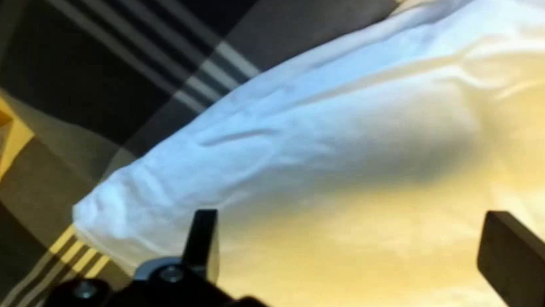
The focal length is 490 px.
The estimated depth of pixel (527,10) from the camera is 179 millimetres.
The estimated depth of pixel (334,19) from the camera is 203 millimetres.
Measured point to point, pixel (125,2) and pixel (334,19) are 86 millimetres apart.
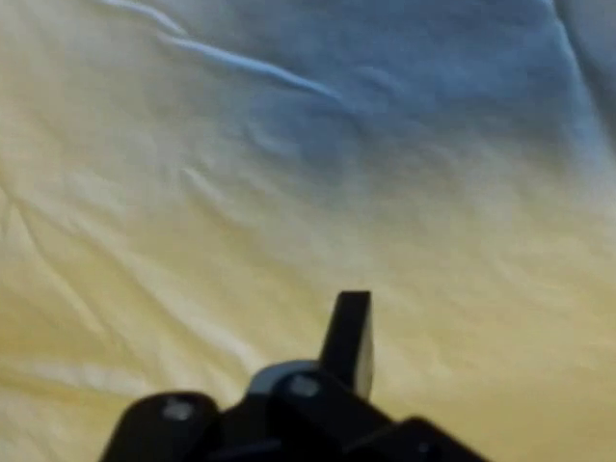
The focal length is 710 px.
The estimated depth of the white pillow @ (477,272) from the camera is 246 millimetres.
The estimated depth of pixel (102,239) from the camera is 255 millimetres.
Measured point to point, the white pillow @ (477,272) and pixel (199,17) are 123 millimetres apart.
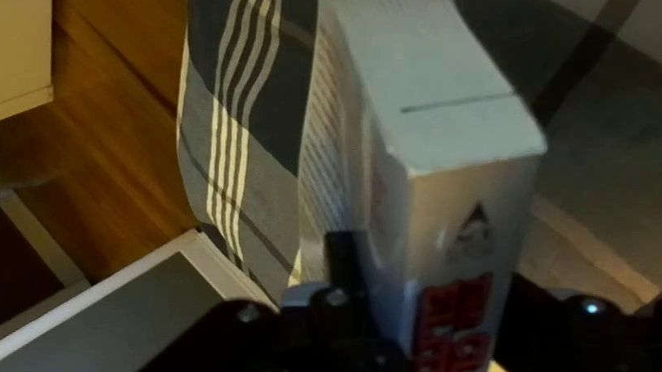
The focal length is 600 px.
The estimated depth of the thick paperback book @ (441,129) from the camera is 111 millimetres.
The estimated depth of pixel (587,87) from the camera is 237 millimetres.
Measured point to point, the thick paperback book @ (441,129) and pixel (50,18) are 2053 millimetres apart.
